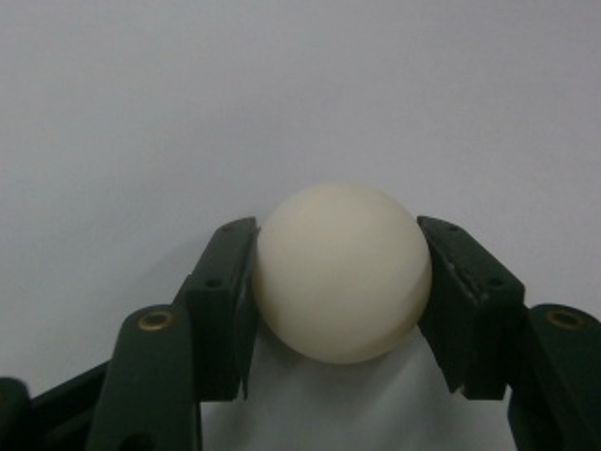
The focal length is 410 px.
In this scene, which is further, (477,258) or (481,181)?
(481,181)

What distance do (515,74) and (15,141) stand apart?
186mm

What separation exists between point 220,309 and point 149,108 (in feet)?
0.329

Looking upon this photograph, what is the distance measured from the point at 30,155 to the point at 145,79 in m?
0.047

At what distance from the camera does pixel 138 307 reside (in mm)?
101

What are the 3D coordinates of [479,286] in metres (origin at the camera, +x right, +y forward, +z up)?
(0.027, 0.062, -0.009)

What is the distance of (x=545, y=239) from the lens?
0.123 m

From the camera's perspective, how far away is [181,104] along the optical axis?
0.463 ft

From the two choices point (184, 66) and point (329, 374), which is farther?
point (184, 66)

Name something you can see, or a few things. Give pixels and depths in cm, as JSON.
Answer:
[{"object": "white ball", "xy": [339, 271], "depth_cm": 6.4}, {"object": "white table", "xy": [87, 121], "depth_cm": 13.3}]

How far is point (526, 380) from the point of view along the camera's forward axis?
6.3 centimetres

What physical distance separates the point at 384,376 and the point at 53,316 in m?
0.082

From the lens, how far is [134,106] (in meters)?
0.139

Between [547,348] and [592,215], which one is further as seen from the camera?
[592,215]

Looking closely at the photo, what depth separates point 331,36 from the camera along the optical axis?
170 millimetres

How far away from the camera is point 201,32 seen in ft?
0.538

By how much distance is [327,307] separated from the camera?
0.218ft

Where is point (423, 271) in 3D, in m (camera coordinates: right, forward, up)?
(0.021, 0.071, -0.008)
